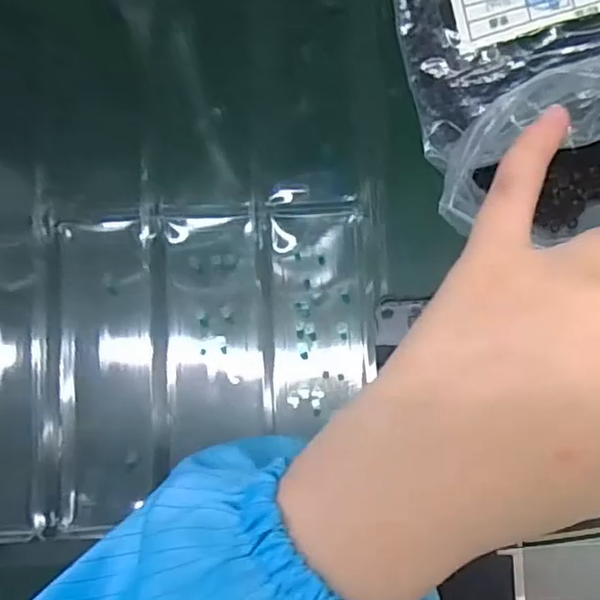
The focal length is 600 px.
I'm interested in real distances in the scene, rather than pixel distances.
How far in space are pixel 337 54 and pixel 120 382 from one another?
0.162 meters

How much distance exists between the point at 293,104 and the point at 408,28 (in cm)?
5.7

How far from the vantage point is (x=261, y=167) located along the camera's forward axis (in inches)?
10.17

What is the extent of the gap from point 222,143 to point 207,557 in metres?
0.170

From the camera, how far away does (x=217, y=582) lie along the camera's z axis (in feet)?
0.471

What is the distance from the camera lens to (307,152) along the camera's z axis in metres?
0.257

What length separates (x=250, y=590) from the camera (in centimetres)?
14.1

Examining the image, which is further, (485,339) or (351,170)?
(351,170)

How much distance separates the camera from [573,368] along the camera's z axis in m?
0.133

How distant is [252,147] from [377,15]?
0.077 meters

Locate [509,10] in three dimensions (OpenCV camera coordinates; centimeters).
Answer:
(8.4, -11.4, 24.1)

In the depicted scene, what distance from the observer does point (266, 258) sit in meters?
0.254

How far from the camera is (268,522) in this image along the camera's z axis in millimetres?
145

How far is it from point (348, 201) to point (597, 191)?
10.1cm

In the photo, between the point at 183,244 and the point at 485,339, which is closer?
the point at 485,339

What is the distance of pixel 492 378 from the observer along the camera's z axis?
0.437 feet

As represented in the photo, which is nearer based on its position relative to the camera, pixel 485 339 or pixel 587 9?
pixel 485 339

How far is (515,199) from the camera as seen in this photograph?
0.159 m

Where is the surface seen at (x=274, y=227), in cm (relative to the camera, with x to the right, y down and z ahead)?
(-0.8, -2.8, 25.7)

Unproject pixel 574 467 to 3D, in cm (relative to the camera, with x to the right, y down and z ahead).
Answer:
(6.7, 4.1, 13.2)

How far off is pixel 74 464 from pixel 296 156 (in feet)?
0.496
